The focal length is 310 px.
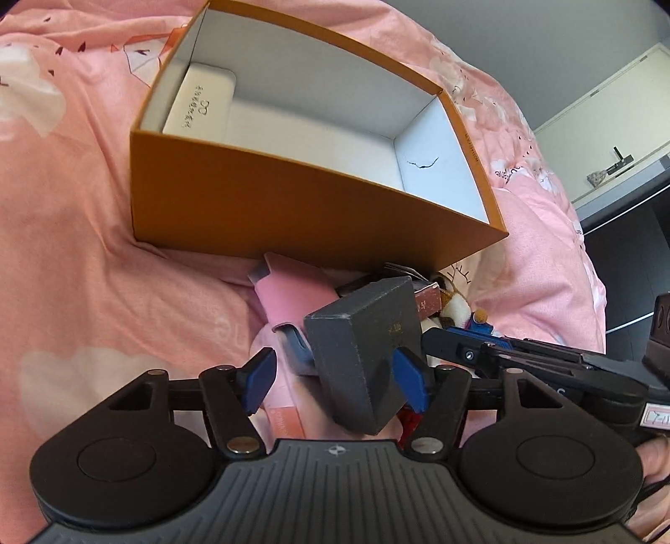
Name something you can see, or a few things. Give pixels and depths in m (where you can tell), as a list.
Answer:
- pink flat case [293, 297]: 0.215 m
- open orange box [293, 201]: 0.183 m
- white case [200, 105]: 0.239 m
- cabinet [606, 125]
- dark grey box [364, 352]: 0.145 m

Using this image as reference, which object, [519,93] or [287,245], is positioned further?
[519,93]

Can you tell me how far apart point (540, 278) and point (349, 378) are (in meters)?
0.316

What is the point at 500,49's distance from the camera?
1487mm

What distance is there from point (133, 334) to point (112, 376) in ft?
0.124

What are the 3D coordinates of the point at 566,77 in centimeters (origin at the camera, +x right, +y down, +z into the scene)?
(178.6, -157.2, 152.4)

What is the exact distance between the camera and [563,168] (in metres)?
1.828

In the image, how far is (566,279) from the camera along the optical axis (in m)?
0.331

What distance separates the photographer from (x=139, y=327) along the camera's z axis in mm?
161

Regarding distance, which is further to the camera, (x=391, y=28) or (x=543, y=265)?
(x=391, y=28)

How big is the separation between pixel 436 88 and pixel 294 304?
0.318 metres

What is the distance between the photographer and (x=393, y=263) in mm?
288

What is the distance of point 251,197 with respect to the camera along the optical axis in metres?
0.173

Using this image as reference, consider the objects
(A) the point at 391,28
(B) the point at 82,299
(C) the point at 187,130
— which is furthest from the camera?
(A) the point at 391,28

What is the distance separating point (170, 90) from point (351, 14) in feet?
1.248

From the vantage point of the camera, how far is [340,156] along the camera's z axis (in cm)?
34.8

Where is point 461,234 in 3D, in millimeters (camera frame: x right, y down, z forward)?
(106, -39, 248)

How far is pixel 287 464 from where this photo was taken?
55 mm
